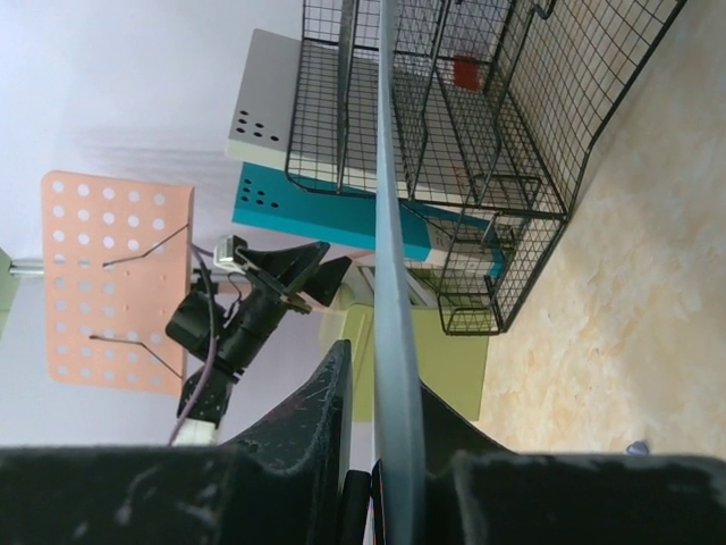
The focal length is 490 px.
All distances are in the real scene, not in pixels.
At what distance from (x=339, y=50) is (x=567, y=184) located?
31.2 cm

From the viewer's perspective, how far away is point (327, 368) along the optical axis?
11.1 centimetres

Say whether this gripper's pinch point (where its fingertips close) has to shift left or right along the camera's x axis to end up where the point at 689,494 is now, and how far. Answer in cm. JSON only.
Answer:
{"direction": "right", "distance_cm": 1.9}

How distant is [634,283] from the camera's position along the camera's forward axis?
341mm

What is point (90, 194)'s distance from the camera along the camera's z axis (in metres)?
0.86

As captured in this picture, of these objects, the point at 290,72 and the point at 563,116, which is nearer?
the point at 563,116

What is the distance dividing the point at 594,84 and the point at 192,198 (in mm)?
676

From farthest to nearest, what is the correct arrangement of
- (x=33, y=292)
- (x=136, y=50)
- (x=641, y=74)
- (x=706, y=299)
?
(x=33, y=292)
(x=136, y=50)
(x=641, y=74)
(x=706, y=299)

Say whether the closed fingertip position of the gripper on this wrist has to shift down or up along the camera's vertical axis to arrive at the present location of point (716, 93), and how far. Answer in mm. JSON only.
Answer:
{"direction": "up", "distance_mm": 127}

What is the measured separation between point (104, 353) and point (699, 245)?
3.141 ft

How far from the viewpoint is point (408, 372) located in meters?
0.08

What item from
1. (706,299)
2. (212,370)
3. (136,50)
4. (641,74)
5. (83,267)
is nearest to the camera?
(706,299)

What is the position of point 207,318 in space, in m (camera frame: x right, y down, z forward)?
(-0.204, 0.060, 0.651)

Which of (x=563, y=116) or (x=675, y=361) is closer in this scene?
(x=675, y=361)

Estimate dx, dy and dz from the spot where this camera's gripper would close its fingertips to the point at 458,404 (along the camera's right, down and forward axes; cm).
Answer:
(12.2, 14.9, 48.0)

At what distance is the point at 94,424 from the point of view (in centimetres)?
108.6

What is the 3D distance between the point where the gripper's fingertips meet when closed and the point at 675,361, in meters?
0.25

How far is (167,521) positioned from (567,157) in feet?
1.53

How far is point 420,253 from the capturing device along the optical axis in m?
0.54

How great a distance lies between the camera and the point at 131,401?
1116 millimetres

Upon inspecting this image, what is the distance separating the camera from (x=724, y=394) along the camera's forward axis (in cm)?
26.2

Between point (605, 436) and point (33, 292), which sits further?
point (33, 292)

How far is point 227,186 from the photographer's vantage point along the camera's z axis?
981 mm

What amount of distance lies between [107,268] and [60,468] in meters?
0.96

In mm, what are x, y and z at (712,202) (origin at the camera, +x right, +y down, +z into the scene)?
(205, -41, 276)

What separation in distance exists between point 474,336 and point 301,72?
0.37m

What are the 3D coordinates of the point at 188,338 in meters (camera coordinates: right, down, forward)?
(-0.229, 0.088, 0.657)
